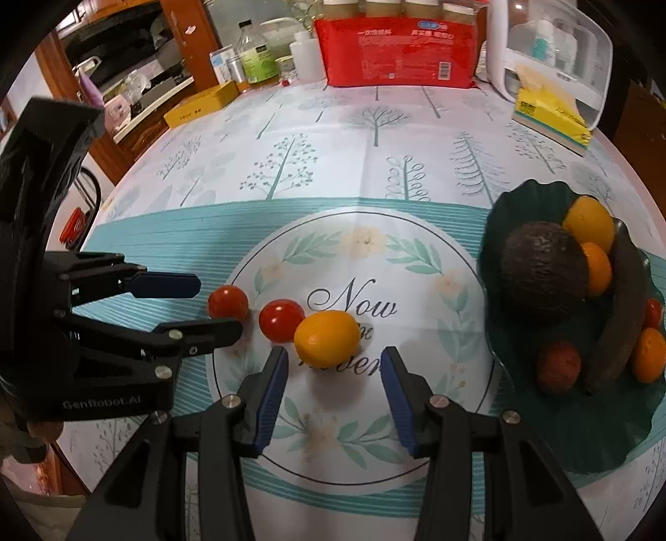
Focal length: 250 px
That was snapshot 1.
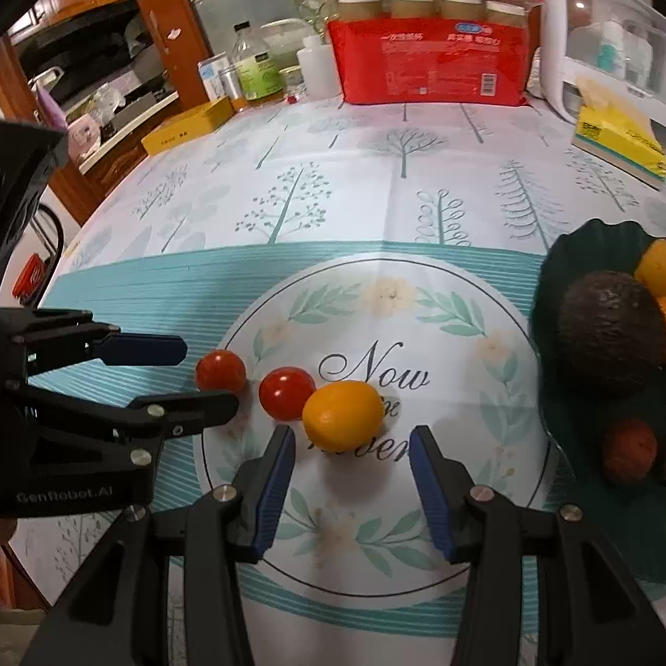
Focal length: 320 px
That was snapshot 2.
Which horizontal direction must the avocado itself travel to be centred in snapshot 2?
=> Left
